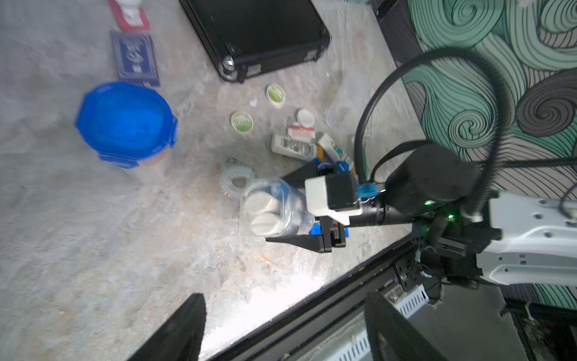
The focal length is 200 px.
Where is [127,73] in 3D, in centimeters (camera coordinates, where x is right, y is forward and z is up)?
(-26.9, 34.7, 17.8)

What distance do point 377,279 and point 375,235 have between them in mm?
92

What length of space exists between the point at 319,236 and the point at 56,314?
365 mm

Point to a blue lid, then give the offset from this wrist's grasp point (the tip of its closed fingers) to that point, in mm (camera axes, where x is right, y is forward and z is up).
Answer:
(125, 121), offset (-172, 124, 114)

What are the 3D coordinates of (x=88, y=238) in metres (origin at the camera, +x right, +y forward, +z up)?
(-0.288, 0.296, -0.074)

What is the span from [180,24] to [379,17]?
0.690 metres

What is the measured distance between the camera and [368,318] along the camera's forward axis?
89 millimetres

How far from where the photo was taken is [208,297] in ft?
1.106

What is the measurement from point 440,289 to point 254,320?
495mm

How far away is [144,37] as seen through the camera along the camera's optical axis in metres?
0.368

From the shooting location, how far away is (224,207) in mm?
375

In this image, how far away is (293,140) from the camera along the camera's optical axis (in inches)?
17.14

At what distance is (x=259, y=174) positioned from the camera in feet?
1.357

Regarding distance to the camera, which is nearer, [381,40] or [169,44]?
[169,44]

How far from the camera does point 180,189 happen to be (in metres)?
0.354

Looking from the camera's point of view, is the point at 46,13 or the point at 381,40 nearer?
the point at 46,13

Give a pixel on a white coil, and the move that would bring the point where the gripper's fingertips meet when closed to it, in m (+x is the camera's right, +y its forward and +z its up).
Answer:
(235, 181), offset (-0.094, 0.298, 0.056)

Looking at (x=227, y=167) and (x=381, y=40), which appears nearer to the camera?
(x=227, y=167)

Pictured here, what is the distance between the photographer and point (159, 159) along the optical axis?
0.810 feet
